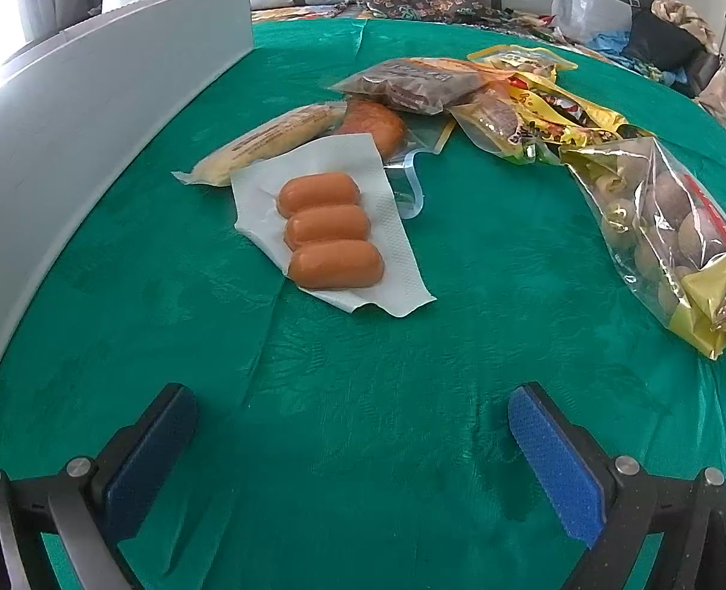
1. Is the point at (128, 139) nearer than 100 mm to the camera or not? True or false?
False
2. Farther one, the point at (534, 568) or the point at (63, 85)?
point at (63, 85)
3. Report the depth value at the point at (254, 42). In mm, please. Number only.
346
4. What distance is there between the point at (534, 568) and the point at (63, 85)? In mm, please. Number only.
276
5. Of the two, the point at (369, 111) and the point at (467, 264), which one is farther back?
point at (369, 111)
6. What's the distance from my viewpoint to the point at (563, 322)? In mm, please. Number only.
128
